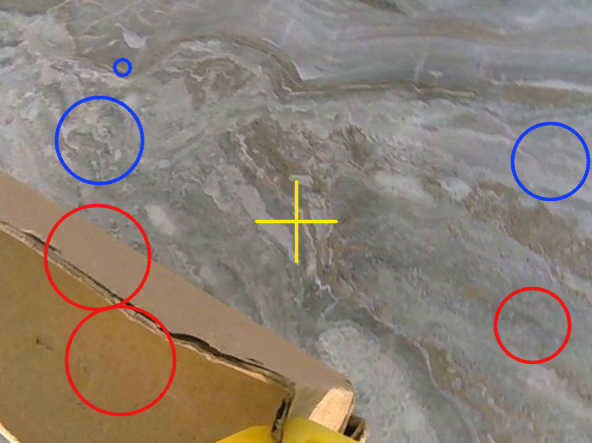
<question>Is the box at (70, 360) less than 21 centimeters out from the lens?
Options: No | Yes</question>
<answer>Yes</answer>
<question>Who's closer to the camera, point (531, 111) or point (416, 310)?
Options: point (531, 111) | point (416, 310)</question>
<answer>point (416, 310)</answer>
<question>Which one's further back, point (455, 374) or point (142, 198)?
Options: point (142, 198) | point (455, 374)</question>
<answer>point (142, 198)</answer>
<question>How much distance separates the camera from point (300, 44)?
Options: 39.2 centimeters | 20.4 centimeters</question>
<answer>39.2 centimeters</answer>
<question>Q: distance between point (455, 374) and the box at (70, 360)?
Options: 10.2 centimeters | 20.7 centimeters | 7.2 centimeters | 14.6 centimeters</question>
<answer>20.7 centimeters</answer>
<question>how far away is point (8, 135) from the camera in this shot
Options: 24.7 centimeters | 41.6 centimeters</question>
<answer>41.6 centimeters</answer>
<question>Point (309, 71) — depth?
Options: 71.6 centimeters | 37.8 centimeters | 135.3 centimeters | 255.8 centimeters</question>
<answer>37.8 centimeters</answer>
